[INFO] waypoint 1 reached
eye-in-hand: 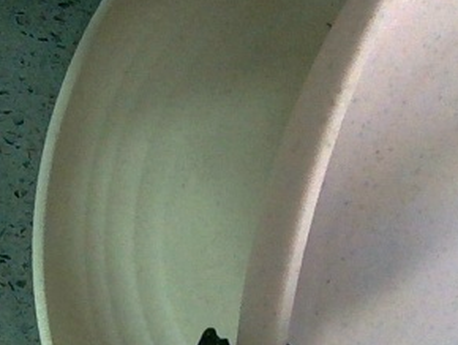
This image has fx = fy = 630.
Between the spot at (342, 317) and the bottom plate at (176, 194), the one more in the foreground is the spot at (342, 317).
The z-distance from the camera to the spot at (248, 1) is 0.17 m.
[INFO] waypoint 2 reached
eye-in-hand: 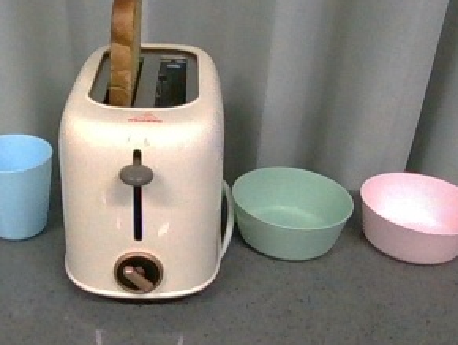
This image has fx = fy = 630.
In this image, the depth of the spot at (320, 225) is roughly 0.66 m.
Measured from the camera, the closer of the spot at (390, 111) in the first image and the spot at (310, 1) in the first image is the spot at (390, 111) in the first image.
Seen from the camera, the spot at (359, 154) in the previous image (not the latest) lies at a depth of 0.12 m.
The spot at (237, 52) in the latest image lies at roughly 0.69 m from the camera.
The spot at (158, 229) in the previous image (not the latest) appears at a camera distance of 0.17 m.
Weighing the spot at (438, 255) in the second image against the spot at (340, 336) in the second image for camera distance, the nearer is the spot at (340, 336) in the second image.
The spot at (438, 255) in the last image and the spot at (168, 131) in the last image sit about 0.31 m from each other.
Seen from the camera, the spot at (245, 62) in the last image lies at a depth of 0.69 m.
